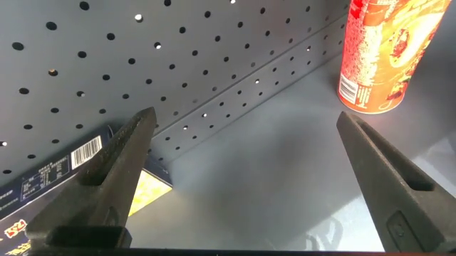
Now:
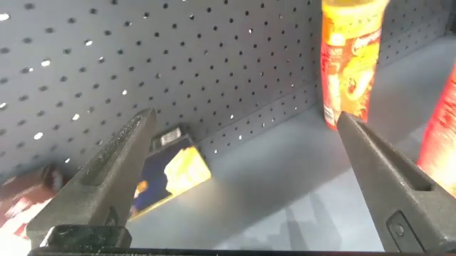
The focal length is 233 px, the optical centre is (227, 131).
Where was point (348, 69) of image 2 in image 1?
[405, 11]
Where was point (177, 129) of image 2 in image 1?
[98, 138]
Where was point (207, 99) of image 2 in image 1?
[145, 79]
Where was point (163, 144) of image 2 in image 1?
[73, 168]
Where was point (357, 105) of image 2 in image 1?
[400, 75]
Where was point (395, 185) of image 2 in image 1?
on the gripper
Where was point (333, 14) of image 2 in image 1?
out of view
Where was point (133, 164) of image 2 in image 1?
on the gripper
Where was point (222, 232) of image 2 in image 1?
out of view
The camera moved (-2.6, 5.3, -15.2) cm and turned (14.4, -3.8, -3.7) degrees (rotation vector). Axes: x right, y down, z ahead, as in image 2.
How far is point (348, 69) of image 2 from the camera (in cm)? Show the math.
Same point in image 1: (405, 11)
Lens distortion: small
Without the rotation = (405, 11) rotated by (-14.4, 3.8, 3.7) degrees = (419, 85)
Parallax in x = 419 - 348 = 71 px
Pixels from centre = 419 - 227 = 192 px
Depth = (focal length · move right - pixels from centre · move ahead) / parallax = (233 · (-2.6) - 192 · (-15.2)) / 71 = (-605.8 - (-2918.4)) / 71 = 2312.6 / 71 = 32.6 cm
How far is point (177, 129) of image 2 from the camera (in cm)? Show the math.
Same point in image 1: (98, 138)
Lens distortion: small
Without the rotation = (98, 138) rotated by (-14.4, 3.8, 3.7) degrees = (111, 189)
Parallax in x = 111 - 177 = -66 px
Pixels from centre = 111 - 227 = -116 px
Depth = (focal length · move right - pixels from centre · move ahead) / parallax = (233 · (-2.6) - (-116) · (-15.2)) / (-66) = (-605.8 - 1763.2) / (-66) = -2369 / (-66) = 35.9 cm
